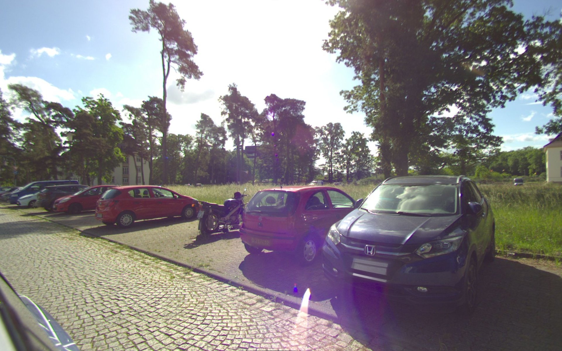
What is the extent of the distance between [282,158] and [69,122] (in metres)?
37.4

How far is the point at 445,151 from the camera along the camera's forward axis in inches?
945

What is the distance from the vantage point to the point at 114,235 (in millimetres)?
9533

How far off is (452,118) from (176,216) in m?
24.9

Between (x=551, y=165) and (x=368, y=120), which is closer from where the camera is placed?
(x=368, y=120)

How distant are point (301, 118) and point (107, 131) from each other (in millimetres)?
39108

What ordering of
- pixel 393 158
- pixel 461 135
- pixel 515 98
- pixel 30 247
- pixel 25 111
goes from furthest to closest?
pixel 25 111 > pixel 515 98 > pixel 461 135 > pixel 393 158 > pixel 30 247

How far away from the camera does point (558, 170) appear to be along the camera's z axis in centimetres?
6940

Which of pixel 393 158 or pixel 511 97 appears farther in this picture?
pixel 511 97

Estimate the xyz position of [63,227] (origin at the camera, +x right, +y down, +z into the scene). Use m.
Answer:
(-8.66, 2.08, 11.87)

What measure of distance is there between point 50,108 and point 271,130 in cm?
3957

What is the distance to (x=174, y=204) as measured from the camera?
11.7 m

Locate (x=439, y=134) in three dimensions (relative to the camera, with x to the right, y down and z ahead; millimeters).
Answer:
(15815, -3808, 28297)

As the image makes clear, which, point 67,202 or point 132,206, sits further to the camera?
point 67,202

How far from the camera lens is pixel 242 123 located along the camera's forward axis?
190 ft

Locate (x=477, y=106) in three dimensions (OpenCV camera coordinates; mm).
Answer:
(14433, -4723, 20935)

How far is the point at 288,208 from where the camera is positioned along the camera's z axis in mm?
5210

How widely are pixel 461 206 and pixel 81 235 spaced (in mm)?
10924

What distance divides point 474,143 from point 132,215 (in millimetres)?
27854

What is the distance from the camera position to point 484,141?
2558 centimetres

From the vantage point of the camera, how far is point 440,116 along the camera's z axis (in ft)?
101

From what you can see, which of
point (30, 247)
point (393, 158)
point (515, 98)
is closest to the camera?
point (30, 247)

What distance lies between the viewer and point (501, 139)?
23785mm
